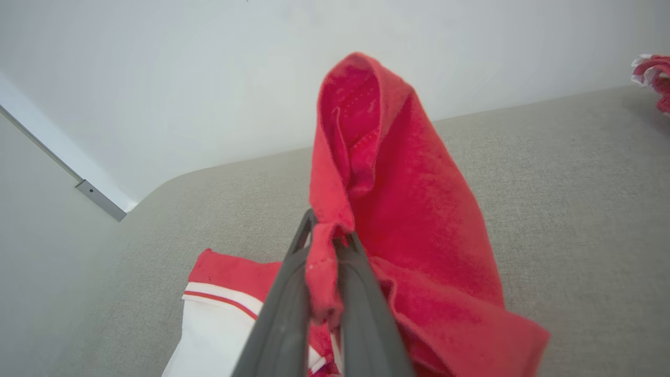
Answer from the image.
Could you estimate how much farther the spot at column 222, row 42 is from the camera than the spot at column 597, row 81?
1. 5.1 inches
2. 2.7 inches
1
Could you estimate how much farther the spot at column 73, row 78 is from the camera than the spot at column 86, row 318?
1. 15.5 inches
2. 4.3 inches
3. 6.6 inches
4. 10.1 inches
1
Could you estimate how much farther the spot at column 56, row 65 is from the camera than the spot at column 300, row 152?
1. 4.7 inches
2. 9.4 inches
2
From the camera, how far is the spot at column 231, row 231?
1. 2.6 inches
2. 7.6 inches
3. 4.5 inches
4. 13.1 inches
4
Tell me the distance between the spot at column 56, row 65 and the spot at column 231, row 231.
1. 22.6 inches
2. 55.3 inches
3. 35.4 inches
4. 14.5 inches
3
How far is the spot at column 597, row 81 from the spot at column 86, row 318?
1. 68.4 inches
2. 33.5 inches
2
